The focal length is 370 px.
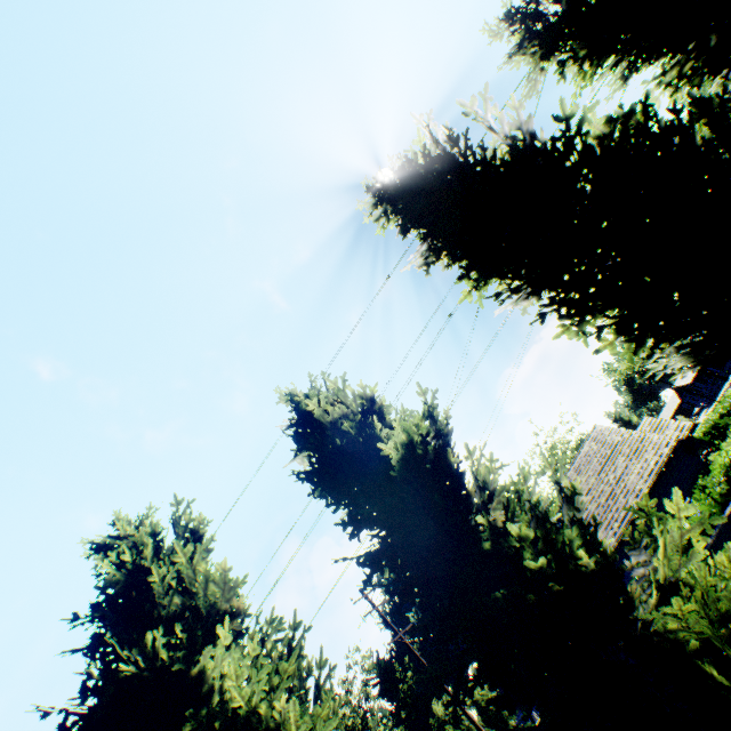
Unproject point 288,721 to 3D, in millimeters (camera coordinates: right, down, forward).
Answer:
(-1192, 5502, 5652)

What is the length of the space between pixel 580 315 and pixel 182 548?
8695 mm

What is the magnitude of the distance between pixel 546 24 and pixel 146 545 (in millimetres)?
15724

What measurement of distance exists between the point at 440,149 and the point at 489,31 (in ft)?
15.2

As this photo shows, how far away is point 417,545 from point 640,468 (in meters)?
22.6

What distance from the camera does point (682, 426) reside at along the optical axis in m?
21.0

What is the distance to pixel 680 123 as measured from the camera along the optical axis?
5148mm

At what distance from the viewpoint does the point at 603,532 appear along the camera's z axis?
21.1 metres

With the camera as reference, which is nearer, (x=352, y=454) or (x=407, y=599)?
(x=407, y=599)

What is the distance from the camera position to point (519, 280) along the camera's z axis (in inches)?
288

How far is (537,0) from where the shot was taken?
860cm

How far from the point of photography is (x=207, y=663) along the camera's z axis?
619cm

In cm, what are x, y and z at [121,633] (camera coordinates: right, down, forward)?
(-440, 484, 660)

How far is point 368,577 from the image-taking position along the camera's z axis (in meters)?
5.64

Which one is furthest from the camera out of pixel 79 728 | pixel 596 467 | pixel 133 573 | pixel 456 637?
pixel 596 467

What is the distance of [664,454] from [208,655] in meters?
24.2

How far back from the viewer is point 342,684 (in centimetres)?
5784

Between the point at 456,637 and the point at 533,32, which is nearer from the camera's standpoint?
the point at 456,637

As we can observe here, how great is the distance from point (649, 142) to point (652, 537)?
17.8 ft

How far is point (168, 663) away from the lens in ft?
21.0

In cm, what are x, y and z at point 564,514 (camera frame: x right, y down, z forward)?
(272, 204, 500)

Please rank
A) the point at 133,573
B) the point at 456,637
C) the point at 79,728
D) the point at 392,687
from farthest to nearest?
the point at 392,687, the point at 133,573, the point at 79,728, the point at 456,637
